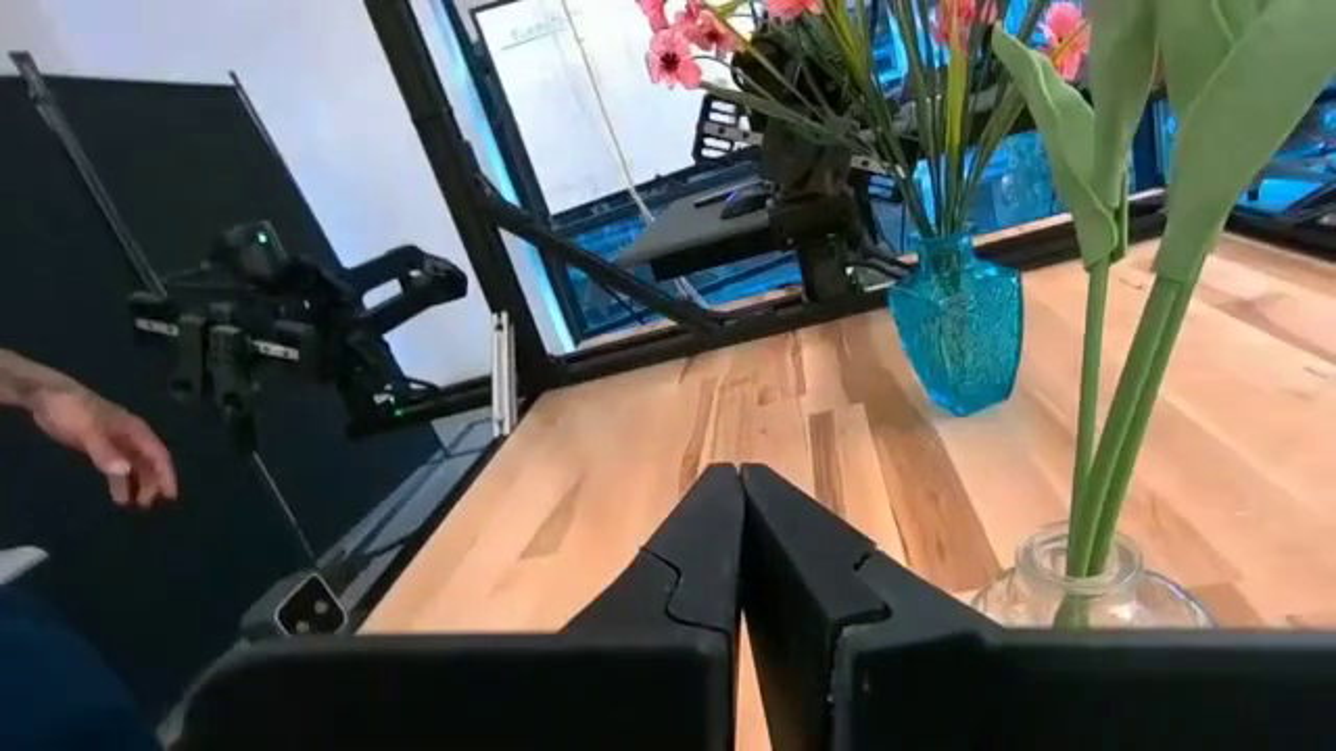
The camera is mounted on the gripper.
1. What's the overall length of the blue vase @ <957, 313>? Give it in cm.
around 12.3 centimeters
